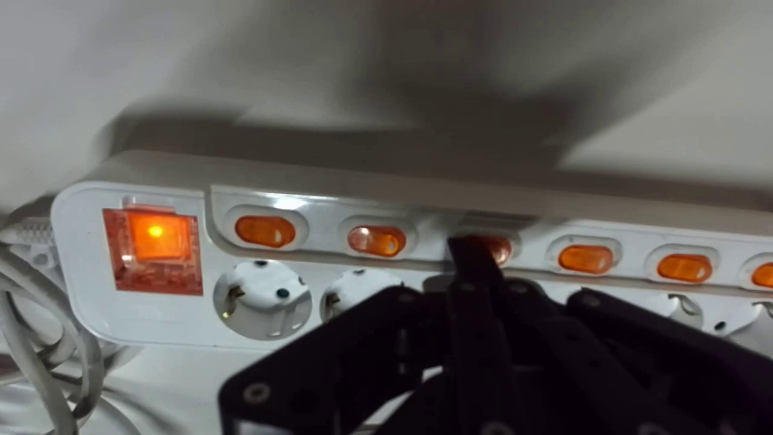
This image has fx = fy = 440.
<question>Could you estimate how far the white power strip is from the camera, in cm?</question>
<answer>Around 17.2 centimetres</answer>
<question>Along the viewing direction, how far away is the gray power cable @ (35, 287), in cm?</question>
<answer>Around 19.1 centimetres</answer>
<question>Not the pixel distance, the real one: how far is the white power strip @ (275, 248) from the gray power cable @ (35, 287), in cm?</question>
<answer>Around 11.2 centimetres</answer>
